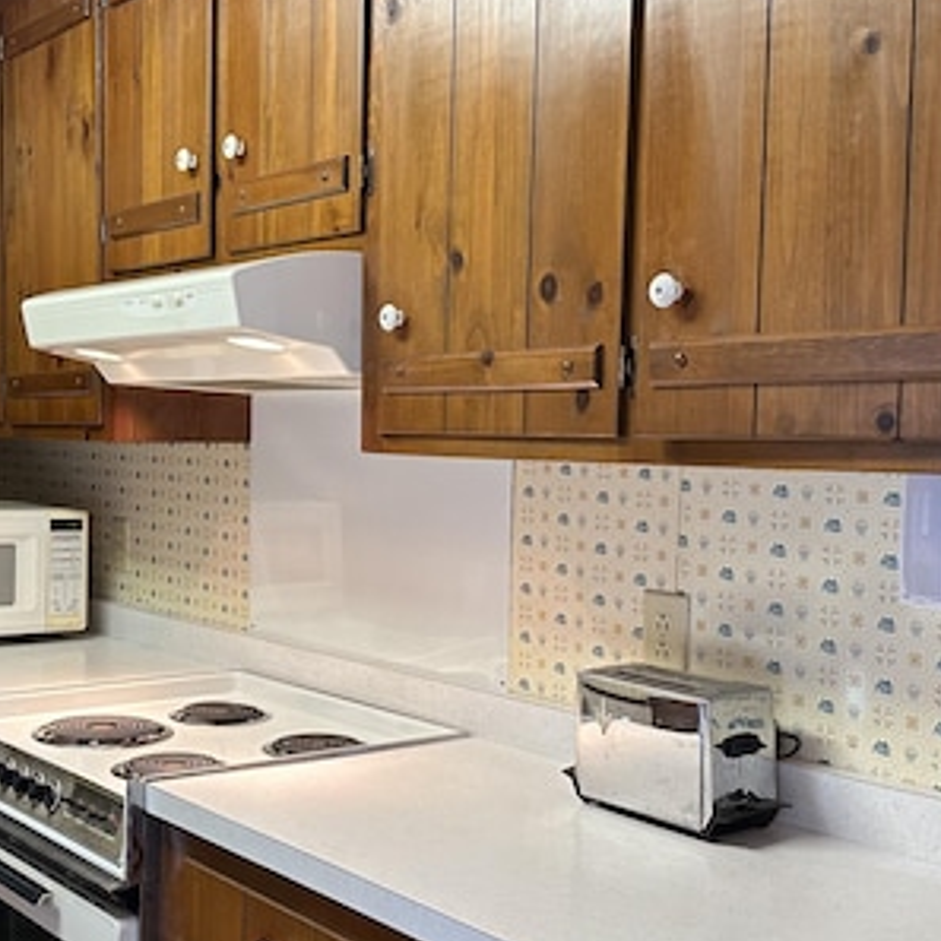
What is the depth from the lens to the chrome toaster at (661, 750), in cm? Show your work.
Edges: (573, 752), (781, 754)
Physical size across the view: about 25.7 cm
Size in pixels = sqrt((781 - 573)^2 + (754 - 752)^2) = 208 px
Focal length: about 1440 px
Depth = focal length * physical size / size in pixels = 1440 * 25.7 / 208 = 177.9 cm
